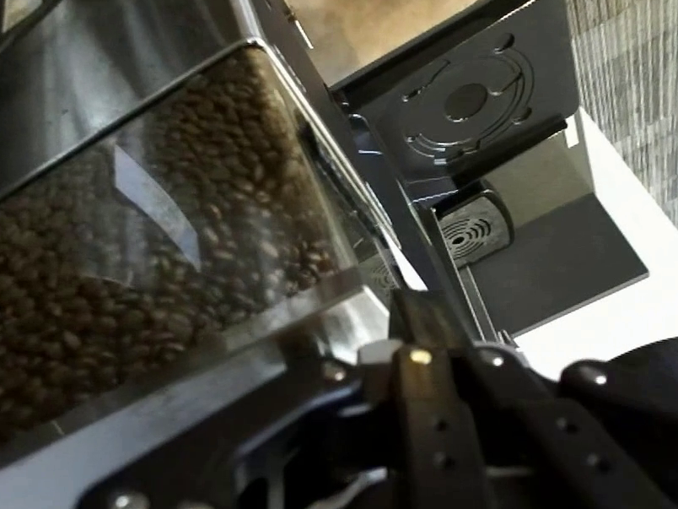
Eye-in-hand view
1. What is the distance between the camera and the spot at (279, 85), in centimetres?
approximately 26.7 cm
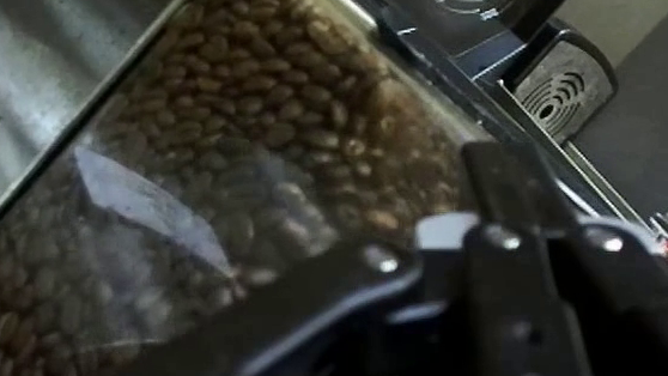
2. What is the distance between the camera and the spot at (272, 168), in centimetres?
approximately 22.5 cm
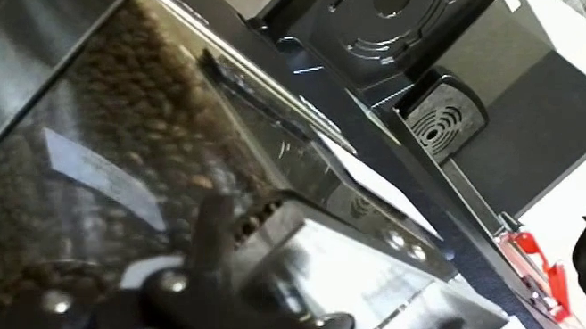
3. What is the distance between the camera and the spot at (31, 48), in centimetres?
approximately 32.5 cm
